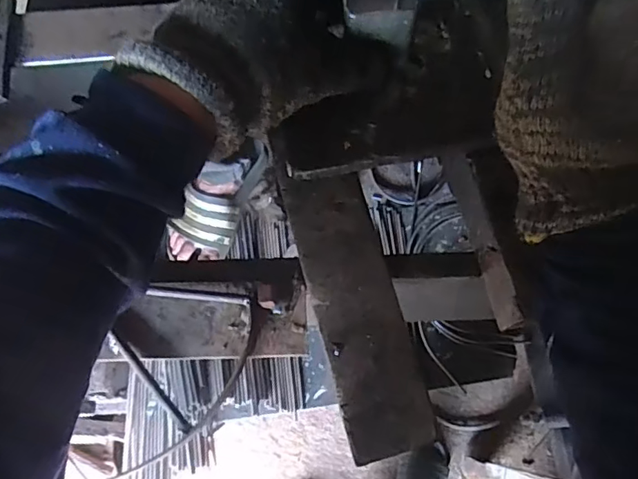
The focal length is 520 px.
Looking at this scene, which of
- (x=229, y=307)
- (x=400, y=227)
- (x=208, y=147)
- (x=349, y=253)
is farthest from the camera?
(x=400, y=227)

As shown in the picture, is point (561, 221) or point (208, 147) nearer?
point (561, 221)

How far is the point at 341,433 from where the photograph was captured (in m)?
1.206

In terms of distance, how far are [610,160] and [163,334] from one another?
27.3 cm

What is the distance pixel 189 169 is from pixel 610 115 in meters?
0.199

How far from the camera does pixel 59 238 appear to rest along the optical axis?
23.3 centimetres

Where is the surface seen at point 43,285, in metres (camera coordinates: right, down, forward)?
(-0.117, 0.019, 0.230)

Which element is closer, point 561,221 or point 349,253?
point 561,221

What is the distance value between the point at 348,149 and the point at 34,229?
174mm

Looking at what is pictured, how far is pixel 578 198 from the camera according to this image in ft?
0.803

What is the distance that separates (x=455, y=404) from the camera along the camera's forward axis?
4.004ft

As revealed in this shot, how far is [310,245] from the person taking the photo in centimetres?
31.7

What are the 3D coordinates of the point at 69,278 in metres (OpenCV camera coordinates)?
(-0.110, 0.017, 0.240)

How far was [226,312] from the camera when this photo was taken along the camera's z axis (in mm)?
345

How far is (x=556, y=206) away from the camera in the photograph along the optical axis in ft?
0.825

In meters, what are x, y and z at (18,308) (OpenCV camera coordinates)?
(-0.123, 0.028, 0.224)

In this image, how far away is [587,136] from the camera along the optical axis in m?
0.214

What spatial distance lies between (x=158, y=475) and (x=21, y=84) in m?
0.598

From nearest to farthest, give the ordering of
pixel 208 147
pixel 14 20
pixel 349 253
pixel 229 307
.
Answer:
pixel 208 147 → pixel 349 253 → pixel 229 307 → pixel 14 20

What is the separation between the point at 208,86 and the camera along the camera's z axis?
24.8cm

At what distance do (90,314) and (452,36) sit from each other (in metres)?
0.277

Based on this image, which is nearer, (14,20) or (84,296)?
(84,296)

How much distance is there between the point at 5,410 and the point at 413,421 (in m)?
0.189
